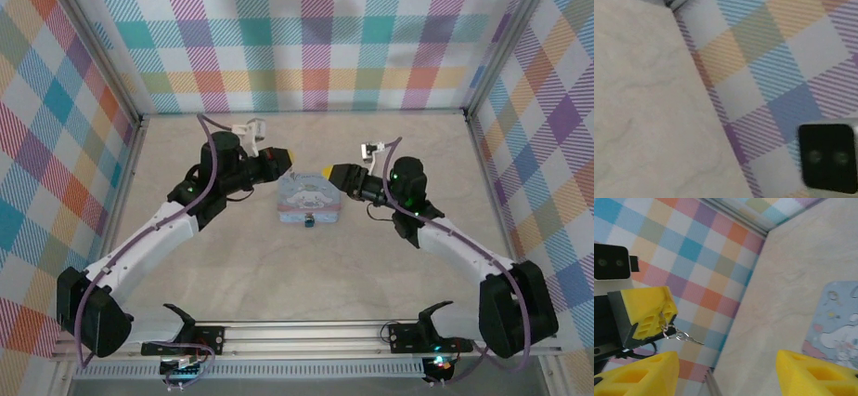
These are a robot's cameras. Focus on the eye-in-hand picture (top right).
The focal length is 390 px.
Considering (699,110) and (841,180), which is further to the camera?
(699,110)

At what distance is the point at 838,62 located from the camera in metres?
0.720

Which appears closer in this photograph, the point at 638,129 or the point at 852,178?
the point at 852,178

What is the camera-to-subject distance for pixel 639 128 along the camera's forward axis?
56.2 cm

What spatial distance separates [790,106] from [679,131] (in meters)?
0.236

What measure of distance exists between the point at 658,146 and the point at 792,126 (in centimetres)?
29.1

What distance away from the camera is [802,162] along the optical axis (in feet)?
0.832

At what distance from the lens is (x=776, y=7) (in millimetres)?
778

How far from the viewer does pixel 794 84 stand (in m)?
0.758

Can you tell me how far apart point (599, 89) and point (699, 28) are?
0.374 meters

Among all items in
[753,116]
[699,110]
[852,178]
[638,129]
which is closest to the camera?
[852,178]

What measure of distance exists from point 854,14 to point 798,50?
11.0cm

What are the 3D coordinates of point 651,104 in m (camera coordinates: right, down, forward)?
(-0.119, 0.008, 0.613)

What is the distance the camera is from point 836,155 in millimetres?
235

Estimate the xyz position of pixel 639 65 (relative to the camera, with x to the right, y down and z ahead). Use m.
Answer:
(-0.143, -0.056, 0.638)

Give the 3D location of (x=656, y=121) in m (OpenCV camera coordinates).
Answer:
(-0.109, 0.036, 0.601)

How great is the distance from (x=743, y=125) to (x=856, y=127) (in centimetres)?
58.3

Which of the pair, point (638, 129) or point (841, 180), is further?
point (638, 129)

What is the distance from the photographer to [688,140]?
2.124ft

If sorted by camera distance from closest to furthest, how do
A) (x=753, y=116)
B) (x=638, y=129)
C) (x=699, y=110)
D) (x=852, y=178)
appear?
(x=852, y=178) → (x=638, y=129) → (x=699, y=110) → (x=753, y=116)

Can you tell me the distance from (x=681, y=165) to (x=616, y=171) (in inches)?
5.26

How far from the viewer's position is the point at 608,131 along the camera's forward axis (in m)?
0.508

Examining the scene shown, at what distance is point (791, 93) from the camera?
76.1 centimetres
